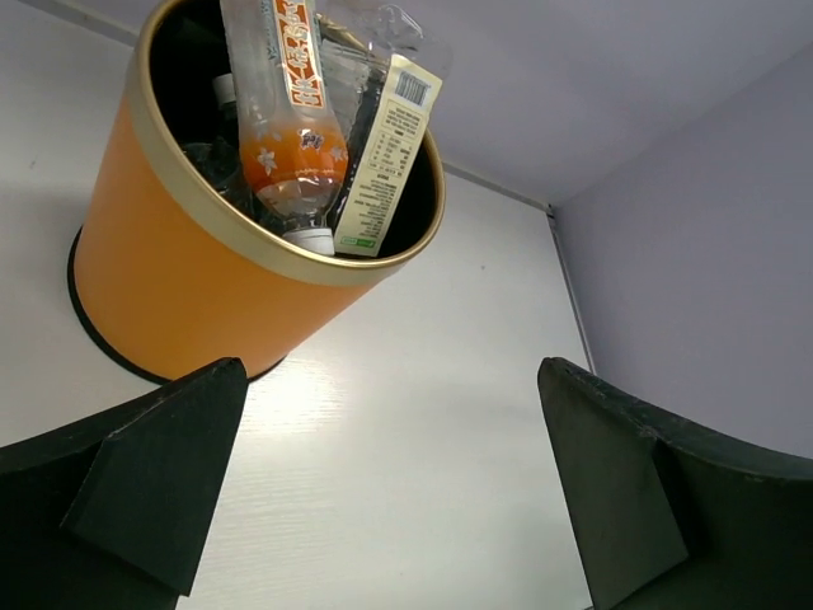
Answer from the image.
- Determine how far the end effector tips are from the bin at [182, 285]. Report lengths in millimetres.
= 228
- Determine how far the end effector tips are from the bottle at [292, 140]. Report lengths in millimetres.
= 180
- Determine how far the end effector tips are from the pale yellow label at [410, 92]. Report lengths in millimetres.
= 248
